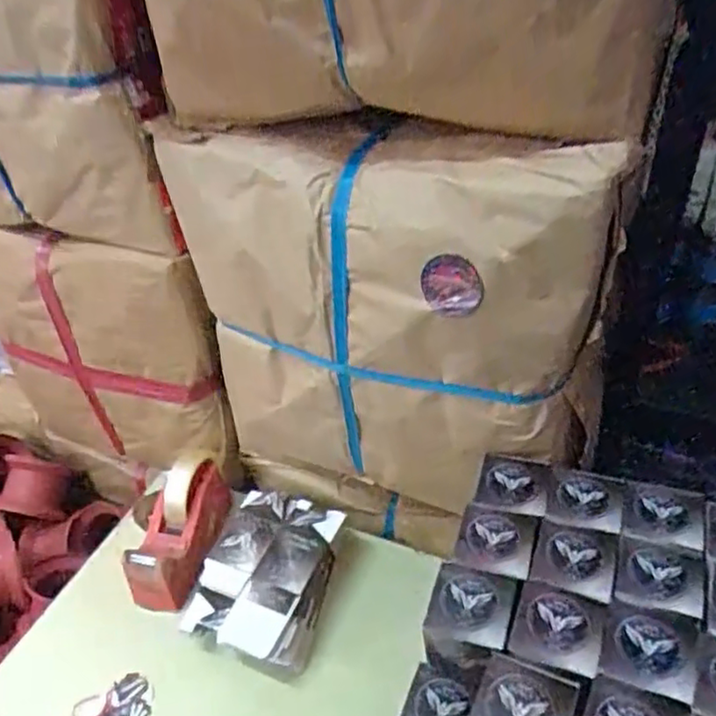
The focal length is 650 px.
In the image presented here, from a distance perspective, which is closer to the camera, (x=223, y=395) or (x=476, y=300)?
(x=476, y=300)

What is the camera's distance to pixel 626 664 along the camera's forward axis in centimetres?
43.9

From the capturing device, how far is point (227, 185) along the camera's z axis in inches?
22.30

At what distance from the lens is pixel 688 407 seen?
769 millimetres

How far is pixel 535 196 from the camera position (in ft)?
1.458

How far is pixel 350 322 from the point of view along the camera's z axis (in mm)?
570

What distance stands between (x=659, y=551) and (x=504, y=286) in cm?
24.0

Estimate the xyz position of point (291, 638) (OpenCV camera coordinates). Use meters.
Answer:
(-0.066, 0.279, 0.648)

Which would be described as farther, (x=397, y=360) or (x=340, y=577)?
(x=340, y=577)

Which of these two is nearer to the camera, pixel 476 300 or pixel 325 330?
pixel 476 300

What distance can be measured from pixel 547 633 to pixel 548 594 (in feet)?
0.102

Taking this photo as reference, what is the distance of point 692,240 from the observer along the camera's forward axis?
0.689 m

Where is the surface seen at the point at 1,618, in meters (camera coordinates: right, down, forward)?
(-0.467, 0.341, 0.852)

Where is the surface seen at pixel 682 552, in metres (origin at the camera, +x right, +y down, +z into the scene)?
(0.250, 0.150, 0.502)

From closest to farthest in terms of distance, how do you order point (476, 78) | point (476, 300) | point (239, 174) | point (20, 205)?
point (476, 78) → point (476, 300) → point (239, 174) → point (20, 205)

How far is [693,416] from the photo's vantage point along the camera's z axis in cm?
76.9

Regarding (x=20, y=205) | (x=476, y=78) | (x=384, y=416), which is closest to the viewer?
(x=476, y=78)

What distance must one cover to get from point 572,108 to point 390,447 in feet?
1.150

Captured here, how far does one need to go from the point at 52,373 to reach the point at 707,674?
778 millimetres

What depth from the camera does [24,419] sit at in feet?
3.527

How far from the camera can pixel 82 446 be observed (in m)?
0.988

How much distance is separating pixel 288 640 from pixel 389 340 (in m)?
0.323

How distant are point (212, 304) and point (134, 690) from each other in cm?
39.8
